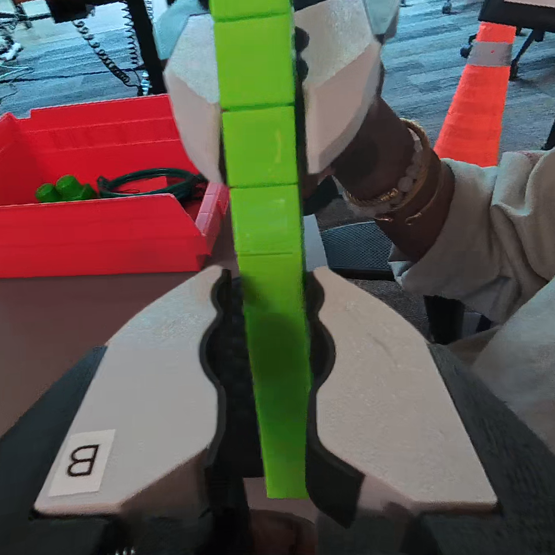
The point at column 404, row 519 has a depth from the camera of 6.0 cm.
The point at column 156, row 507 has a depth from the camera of 6.2 cm.
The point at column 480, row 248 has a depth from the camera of 34.8 cm.
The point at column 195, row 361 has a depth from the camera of 8.8 cm.
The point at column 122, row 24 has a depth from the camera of 390.7 cm.
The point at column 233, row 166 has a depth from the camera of 11.9 cm.
